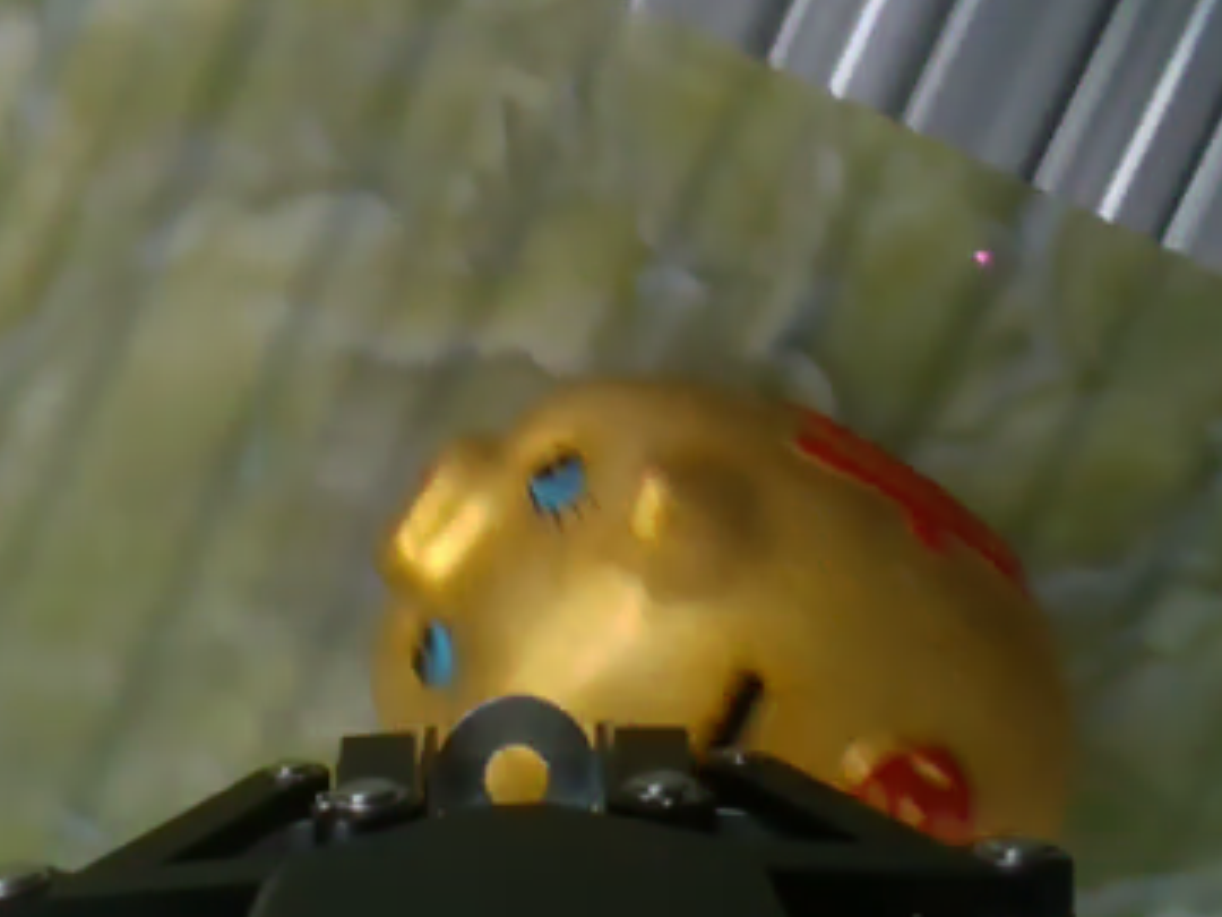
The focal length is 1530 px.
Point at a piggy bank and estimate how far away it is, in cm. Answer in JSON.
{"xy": [673, 562], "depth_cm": 28.6}
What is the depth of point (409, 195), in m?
0.382
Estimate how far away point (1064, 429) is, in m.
0.405
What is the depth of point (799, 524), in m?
0.295
